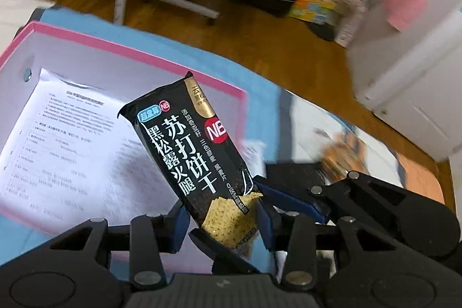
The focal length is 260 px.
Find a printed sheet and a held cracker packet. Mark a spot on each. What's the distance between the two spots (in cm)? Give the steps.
Printed sheet: pixel (56, 151), depth ≈ 28.4 cm
Held cracker packet: pixel (191, 154), depth ≈ 15.4 cm
Gap across the image ≈ 19.4 cm
Depth gap = 28.4 − 15.4 = 13.0 cm
Total distance = √(gap across the image² + depth gap²) = √(19.4² + 13.0²) = 23.4 cm
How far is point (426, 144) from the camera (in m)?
1.364
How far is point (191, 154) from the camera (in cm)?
15.5
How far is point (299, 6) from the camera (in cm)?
137.6
